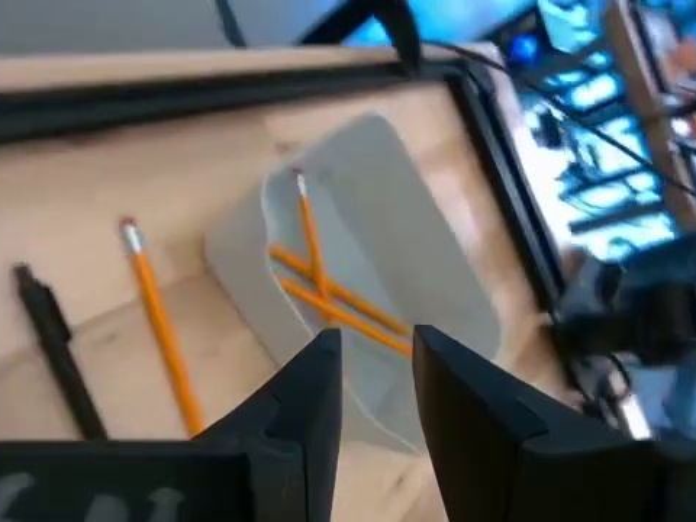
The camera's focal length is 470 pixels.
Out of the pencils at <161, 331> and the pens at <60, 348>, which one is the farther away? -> The pencils is deeper.
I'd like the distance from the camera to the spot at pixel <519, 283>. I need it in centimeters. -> It's about 56.6 centimeters away.
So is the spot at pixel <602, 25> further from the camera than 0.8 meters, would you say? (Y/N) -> Y
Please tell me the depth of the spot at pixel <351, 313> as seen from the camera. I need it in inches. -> Around 14.0 inches.
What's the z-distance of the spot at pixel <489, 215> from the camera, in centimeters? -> 55.2 centimeters or so.
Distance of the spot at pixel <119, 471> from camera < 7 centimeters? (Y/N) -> Y
